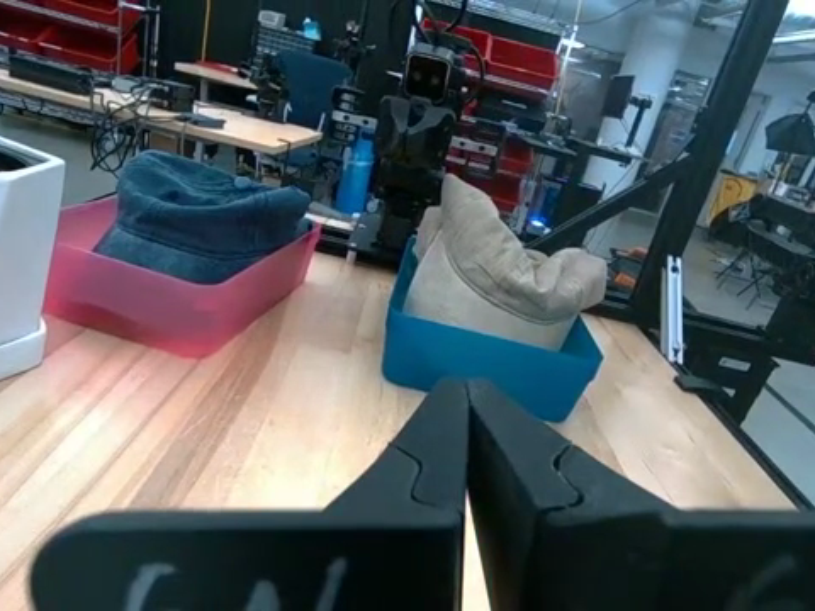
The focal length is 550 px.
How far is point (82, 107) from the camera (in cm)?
188.4
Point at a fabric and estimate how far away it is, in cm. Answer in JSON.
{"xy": [204, 221], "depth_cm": 47.7}
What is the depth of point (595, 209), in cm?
73.2
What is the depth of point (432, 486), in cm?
6.4
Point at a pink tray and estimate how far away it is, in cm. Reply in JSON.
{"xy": [182, 316], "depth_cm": 42.1}
